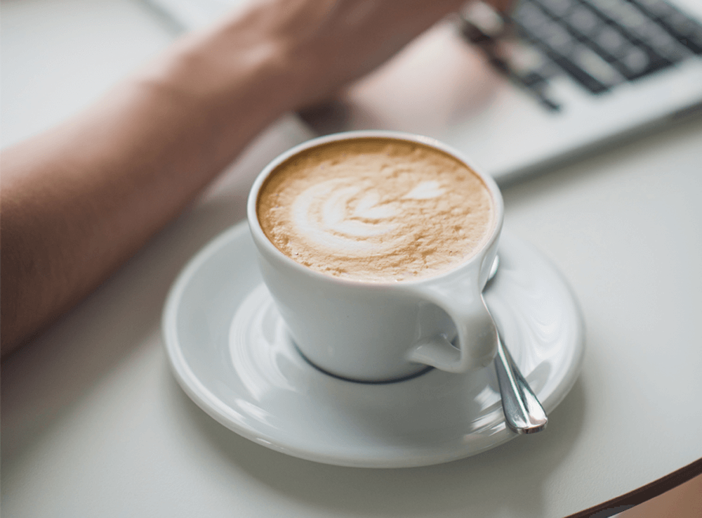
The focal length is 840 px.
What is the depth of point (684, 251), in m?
0.381
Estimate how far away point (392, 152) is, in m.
0.358
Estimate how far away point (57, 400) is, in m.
0.318
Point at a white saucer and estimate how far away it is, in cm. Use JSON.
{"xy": [342, 411], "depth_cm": 30.3}
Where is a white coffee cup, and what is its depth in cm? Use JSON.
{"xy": [382, 308], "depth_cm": 29.0}
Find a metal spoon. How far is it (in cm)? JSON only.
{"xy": [515, 388], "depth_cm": 29.9}
